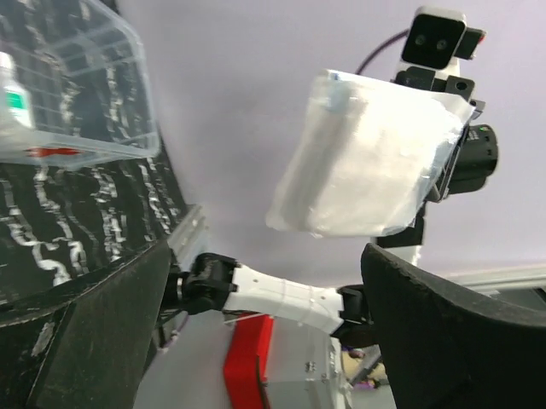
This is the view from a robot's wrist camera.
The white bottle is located 0.329 m from the end effector's fingertips.
